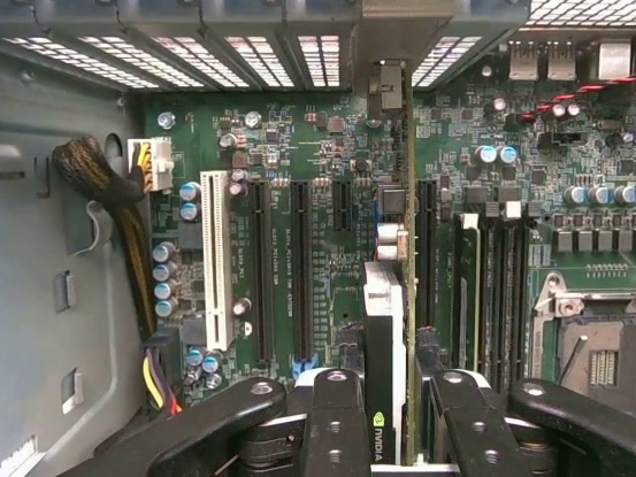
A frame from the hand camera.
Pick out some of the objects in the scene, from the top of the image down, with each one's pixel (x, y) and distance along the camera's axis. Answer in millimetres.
- black yellow cable bundle: [82, 162]; 152 mm
- black yellow cable bundle: [162, 397]; 189 mm

